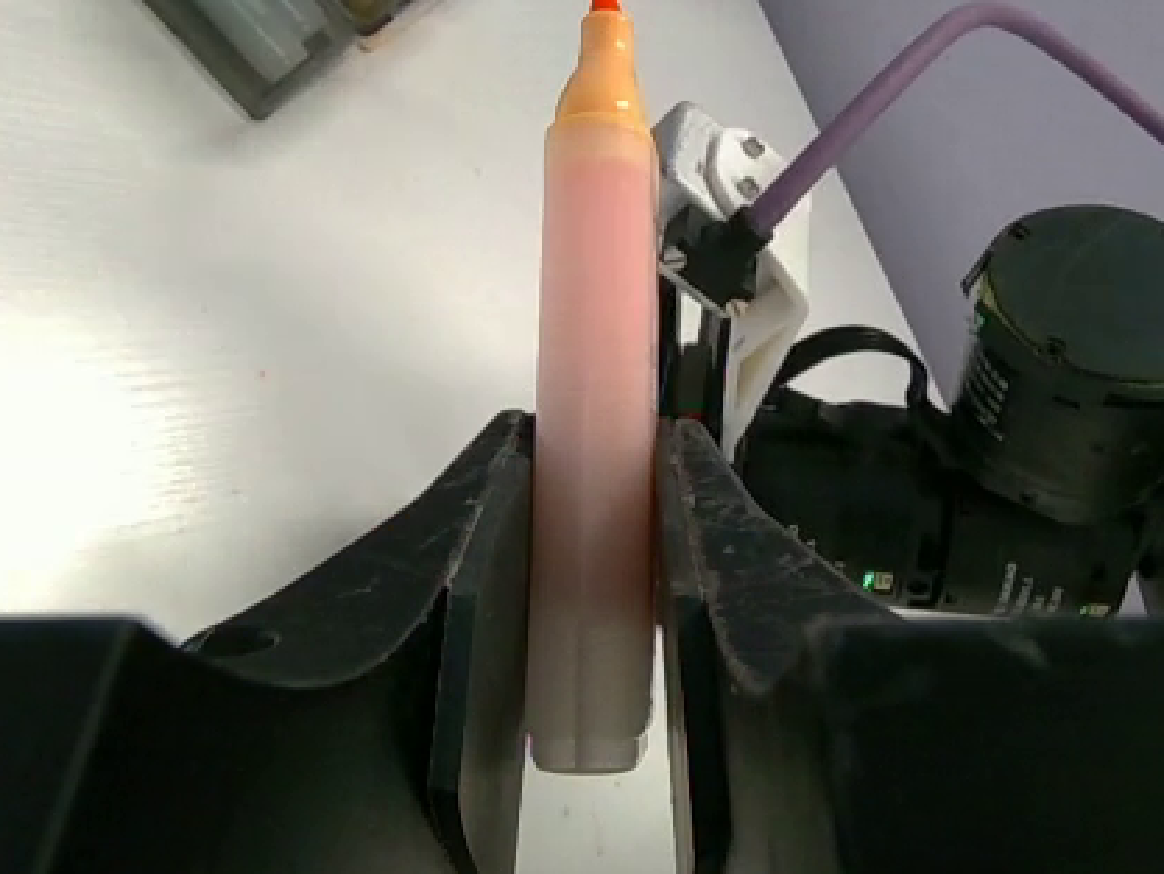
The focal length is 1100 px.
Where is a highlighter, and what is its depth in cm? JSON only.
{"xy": [598, 219], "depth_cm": 13.4}
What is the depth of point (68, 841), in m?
0.03
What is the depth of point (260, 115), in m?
0.39
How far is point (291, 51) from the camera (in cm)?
38.6
